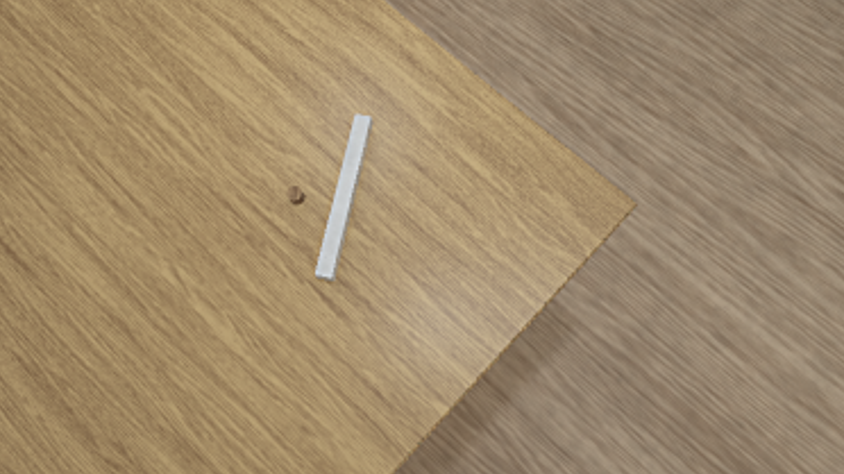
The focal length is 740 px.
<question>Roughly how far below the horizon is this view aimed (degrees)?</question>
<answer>73</answer>
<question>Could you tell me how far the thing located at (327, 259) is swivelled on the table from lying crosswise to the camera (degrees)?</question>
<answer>78</answer>
